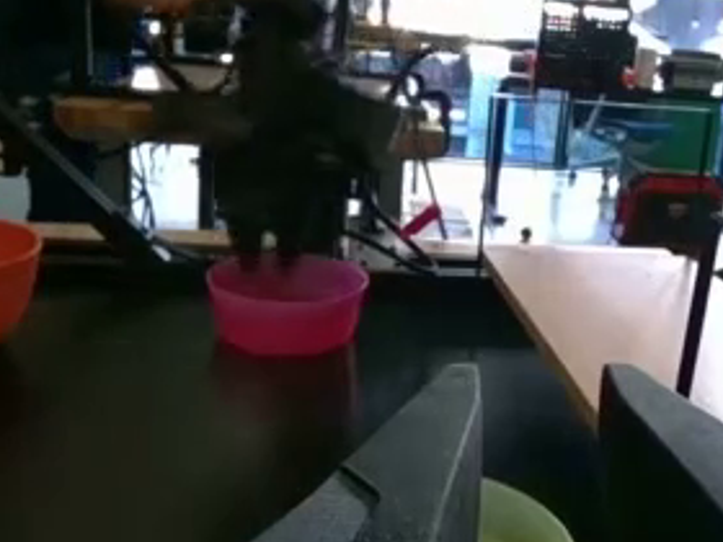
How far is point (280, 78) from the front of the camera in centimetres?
51.7

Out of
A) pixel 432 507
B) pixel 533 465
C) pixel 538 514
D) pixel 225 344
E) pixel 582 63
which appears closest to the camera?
pixel 432 507

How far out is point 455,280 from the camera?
749 millimetres

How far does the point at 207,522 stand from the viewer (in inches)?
16.00

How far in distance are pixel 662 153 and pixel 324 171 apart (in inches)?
102.39

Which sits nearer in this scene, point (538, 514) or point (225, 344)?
point (538, 514)

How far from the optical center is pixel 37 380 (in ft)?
1.795

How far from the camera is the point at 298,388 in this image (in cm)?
54.7

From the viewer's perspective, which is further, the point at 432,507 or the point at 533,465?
the point at 533,465

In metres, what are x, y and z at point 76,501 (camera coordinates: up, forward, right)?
(-0.110, 0.420, -0.134)

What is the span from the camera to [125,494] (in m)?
0.428

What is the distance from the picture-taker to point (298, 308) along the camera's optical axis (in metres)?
0.585

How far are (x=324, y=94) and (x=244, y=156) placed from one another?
0.064 meters

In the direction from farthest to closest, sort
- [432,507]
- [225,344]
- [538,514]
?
[225,344], [538,514], [432,507]

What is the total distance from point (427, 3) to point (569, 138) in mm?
1015

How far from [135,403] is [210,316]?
15.2 centimetres

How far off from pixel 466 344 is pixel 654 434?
0.553 metres

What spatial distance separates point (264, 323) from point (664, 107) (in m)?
2.531

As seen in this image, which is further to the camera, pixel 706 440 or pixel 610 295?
pixel 610 295

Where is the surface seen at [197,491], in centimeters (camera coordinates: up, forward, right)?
(-11.0, 43.2, -8.0)

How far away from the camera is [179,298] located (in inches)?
27.77

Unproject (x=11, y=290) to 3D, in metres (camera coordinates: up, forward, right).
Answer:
(-0.013, 0.590, -0.228)

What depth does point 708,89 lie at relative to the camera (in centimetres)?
281.4
